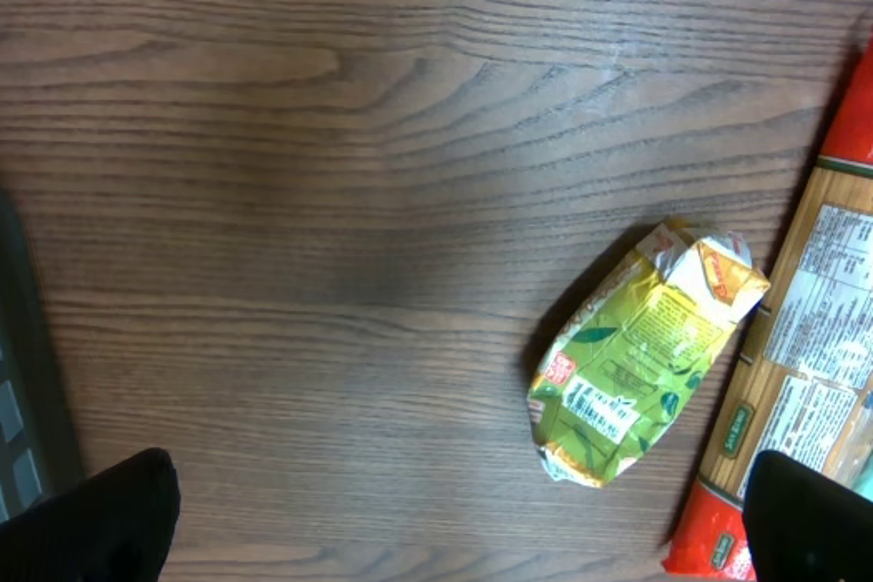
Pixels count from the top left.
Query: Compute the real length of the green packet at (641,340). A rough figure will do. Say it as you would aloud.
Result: fourteen centimetres
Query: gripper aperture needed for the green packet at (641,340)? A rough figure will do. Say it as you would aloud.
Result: six centimetres
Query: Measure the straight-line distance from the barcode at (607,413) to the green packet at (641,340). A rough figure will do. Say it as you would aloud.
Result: four centimetres
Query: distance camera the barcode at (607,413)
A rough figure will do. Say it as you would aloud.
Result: twenty-six centimetres
